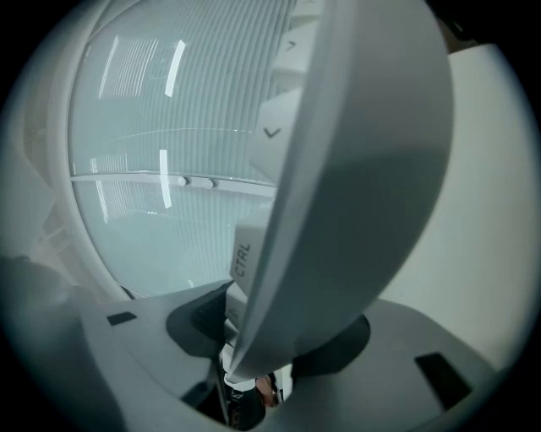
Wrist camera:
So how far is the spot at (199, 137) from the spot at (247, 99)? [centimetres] 16
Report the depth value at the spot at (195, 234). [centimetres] 44
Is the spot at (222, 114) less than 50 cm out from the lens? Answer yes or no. Yes
